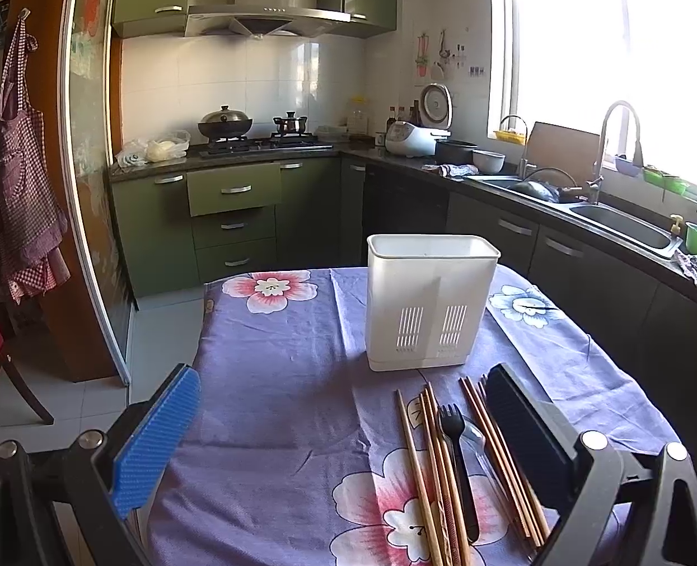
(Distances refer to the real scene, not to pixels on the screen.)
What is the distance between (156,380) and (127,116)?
159.6 cm

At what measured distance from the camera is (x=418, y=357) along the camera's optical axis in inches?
16.10

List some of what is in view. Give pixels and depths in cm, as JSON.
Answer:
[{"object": "white plastic utensil holder", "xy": [429, 303], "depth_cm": 36.9}, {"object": "purple floral cloth", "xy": [278, 387], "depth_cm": 38.5}, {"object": "black plastic fork", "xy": [457, 460], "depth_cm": 29.5}]

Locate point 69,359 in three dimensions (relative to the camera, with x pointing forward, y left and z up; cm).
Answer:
(111.2, 121.2, -34.5)

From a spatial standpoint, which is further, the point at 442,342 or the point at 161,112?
the point at 161,112

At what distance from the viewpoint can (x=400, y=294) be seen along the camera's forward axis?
360 millimetres

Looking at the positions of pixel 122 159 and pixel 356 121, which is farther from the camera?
pixel 356 121

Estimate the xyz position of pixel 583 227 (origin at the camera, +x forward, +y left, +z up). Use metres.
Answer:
(0.753, -0.624, 0.142)

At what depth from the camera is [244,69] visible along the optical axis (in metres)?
1.872

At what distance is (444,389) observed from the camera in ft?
1.276

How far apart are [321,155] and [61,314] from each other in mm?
1523

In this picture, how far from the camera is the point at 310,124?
7.448 feet

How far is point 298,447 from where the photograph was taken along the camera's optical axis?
312 millimetres

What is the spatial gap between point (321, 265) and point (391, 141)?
89.0 centimetres

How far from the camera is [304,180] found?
1835 mm

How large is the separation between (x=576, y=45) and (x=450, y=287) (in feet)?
5.330

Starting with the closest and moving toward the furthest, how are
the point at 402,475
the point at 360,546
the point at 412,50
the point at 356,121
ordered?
the point at 360,546 → the point at 402,475 → the point at 412,50 → the point at 356,121

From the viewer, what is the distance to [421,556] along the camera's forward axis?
209mm
